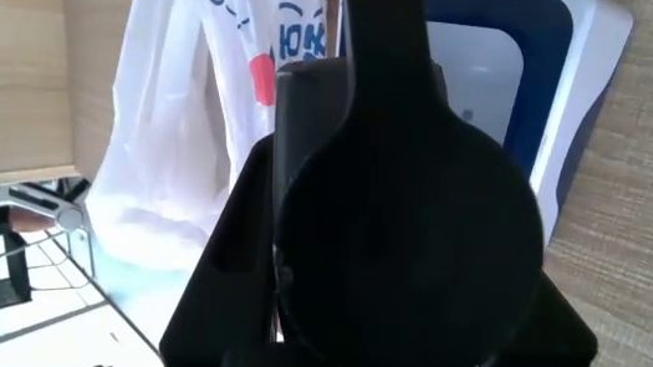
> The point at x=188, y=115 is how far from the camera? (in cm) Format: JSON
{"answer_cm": 33.8}
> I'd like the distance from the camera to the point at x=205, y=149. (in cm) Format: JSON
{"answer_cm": 34.3}
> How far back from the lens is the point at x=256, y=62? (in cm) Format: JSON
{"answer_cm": 19.4}
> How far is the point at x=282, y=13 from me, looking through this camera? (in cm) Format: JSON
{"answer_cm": 19.5}
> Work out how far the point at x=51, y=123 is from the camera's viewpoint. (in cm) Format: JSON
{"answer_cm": 58.2}
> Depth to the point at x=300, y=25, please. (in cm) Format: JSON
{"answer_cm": 20.2}
